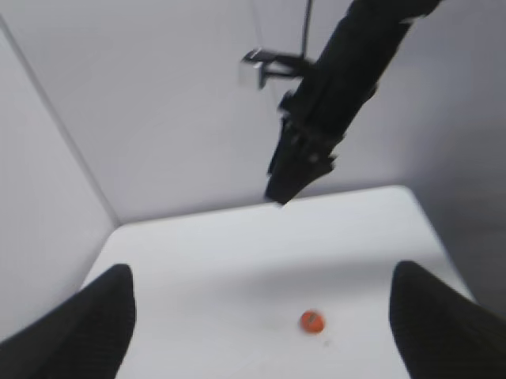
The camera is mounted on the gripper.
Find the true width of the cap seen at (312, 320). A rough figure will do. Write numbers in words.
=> Three centimetres
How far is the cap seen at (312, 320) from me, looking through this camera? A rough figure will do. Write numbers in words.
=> Forty-nine centimetres
